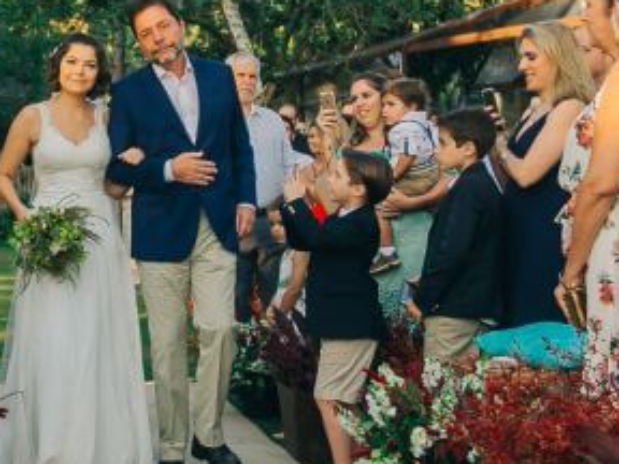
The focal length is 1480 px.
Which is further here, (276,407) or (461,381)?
(276,407)

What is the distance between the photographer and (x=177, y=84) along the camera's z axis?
25.9 ft

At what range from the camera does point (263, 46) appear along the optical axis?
114 feet

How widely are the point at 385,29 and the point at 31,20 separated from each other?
817 centimetres

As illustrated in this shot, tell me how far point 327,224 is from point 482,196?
2.43 feet

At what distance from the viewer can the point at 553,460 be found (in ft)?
15.4

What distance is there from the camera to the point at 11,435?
7486mm

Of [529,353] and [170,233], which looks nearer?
[529,353]

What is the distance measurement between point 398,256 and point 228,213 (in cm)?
154

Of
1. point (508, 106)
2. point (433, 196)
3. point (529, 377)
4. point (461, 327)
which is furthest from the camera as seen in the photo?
point (508, 106)

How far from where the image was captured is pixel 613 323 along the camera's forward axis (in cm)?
579

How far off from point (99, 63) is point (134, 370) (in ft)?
5.39

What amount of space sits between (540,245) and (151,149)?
2092 millimetres

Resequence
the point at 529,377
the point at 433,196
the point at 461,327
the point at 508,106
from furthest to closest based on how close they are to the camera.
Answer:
the point at 508,106 → the point at 433,196 → the point at 461,327 → the point at 529,377

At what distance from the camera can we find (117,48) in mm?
39469

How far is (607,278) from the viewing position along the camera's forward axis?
19.1 feet

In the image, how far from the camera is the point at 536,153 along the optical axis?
6.68 metres

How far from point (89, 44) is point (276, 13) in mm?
26710

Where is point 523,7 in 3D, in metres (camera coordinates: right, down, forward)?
(3.73, -3.94, 26.35)

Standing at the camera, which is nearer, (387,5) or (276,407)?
(276,407)

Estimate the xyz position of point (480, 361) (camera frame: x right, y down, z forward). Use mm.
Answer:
(713, 544, 6425)

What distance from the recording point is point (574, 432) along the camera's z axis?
15.2 ft

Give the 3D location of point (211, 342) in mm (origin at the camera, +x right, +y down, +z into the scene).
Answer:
(-502, 567, 7641)
